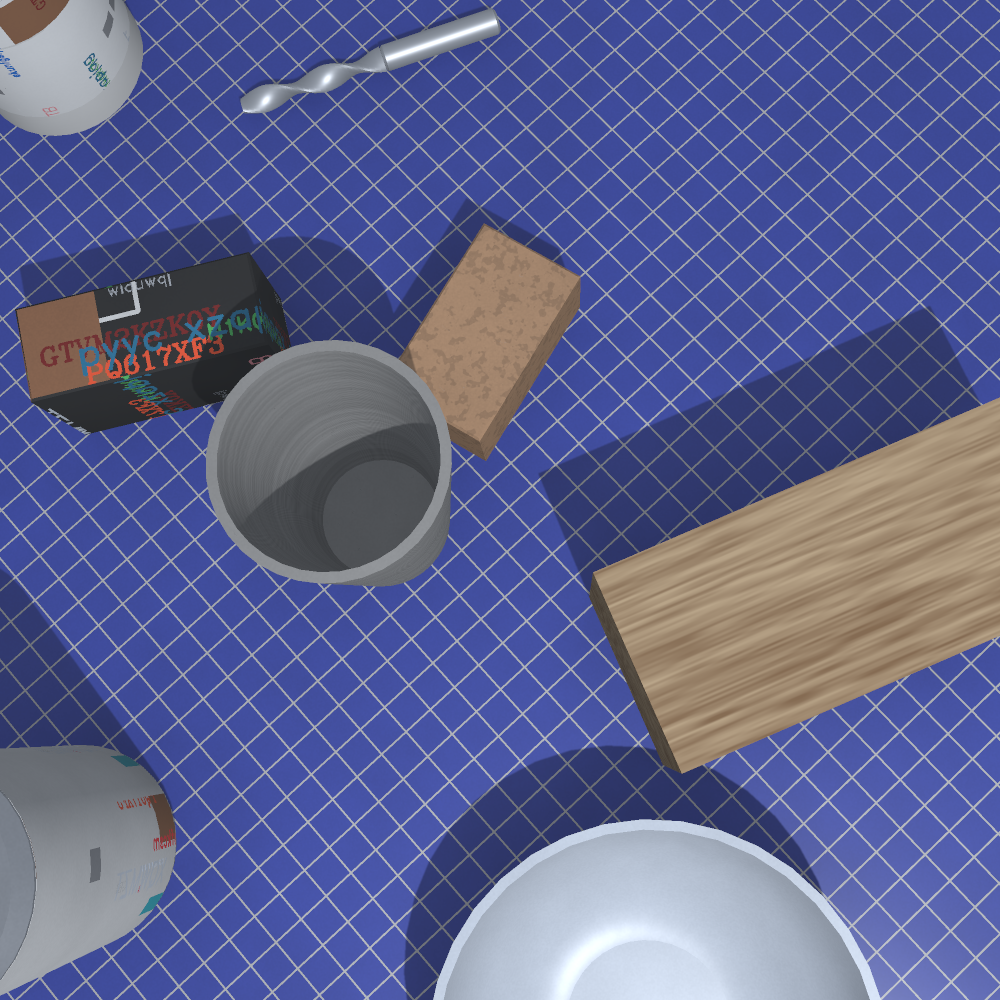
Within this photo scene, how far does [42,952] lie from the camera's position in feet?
1.071

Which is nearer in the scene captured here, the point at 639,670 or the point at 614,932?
the point at 639,670

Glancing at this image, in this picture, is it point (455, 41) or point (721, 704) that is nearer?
point (721, 704)

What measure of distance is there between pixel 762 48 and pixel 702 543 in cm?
20.8

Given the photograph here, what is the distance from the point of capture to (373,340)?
1.485ft

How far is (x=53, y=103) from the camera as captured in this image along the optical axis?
0.450 m

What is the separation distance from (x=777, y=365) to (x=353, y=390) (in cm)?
15.6

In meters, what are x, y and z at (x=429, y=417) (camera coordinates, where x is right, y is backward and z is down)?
(-0.019, -0.350, -0.023)

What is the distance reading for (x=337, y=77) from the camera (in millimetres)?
465

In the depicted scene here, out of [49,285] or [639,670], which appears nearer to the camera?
[639,670]

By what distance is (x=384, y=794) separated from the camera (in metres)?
0.425

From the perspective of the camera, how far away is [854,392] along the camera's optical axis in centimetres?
44.0

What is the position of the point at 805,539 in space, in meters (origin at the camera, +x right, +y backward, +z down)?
(0.086, -0.360, 0.011)

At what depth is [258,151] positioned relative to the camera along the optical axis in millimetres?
467

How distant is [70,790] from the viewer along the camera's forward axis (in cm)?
35.4

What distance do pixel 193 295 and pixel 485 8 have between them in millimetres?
163
